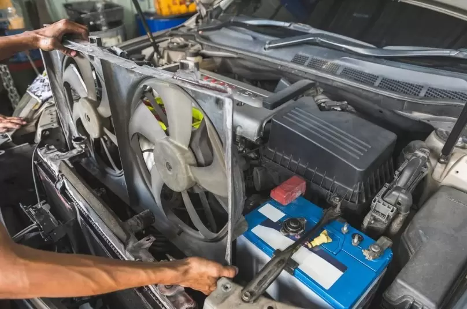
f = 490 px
Prompt: How far off is the aluminium fan frame @ (121, 115) from the windshield wiper @ (280, 25) (cm)? Leave out the unit.
Response: 68.5

Prompt: How long is the windshield wiper @ (280, 25) from one end to the other (cm)? Leave out the unit.
Response: 55.0

Prompt: What is the longest measurement of the cooling fan @ (181, 159) (cm)? Leave out the unit.
Response: 33.6

